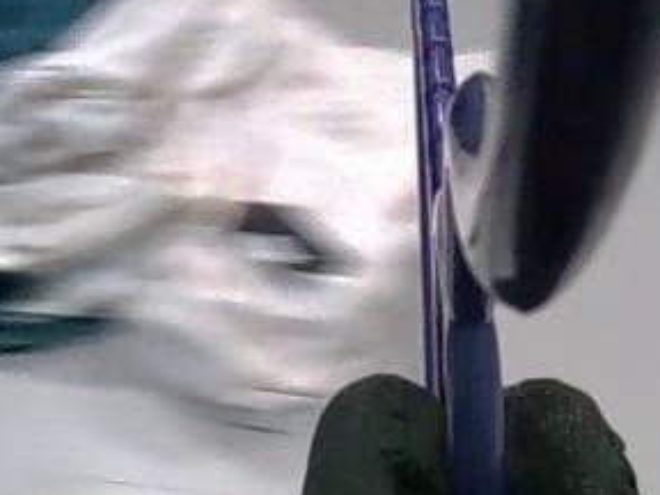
proximity winner the surface at 374,388 vs the surface at 193,264 - the surface at 374,388
Distance (the surface at 193,264, the surface at 175,207) - 25 millimetres
depth of the surface at 161,170 - 329 millimetres
nearer item, the surface at 3,475 vs the surface at 303,184 - the surface at 3,475
the surface at 175,207 camera range - 316 millimetres
depth reading for the surface at 287,211 - 315 millimetres
Euclidean the surface at 374,388–the surface at 287,211 - 232 millimetres
